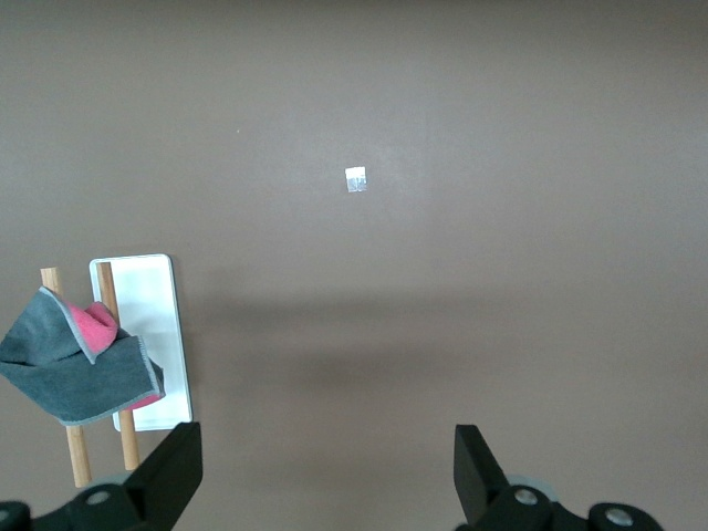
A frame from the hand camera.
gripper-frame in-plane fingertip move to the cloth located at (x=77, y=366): 27 centimeters left, 6 centimeters down.
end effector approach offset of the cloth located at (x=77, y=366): 26 centimeters.
